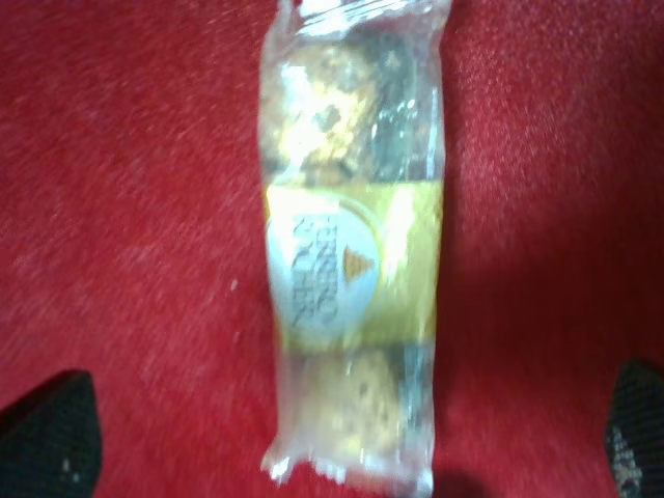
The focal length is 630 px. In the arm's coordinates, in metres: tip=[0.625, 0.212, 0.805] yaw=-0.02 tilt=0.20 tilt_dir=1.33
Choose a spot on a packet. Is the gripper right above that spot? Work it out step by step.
Packet: at (351, 142)
Where the gripper would land: (342, 332)
Error right in the image ≈ 0.002 m
Error up in the image ≈ 0.049 m
Image right, in the arm's axes = (cos(yaw), sin(yaw)) = (cos(-0.02), sin(-0.02)) = (1.000, -0.020)
Image up, in the arm's axes = (-sin(yaw), cos(yaw)) = (0.020, 1.000)
Move = error right × image right + error up × image up = 0.002 × (1.000, -0.020) + 0.049 × (0.020, 1.000) = (0.003, 0.049) m
Goal = tip + move = (0.625, 0.212) + (0.003, 0.049) = (0.628, 0.261) m
Distance to move = √(0.003² + 0.049²) = 0.049 m
Lined up (within 0.02 m)? 0.049 ≥ 0.02, so no
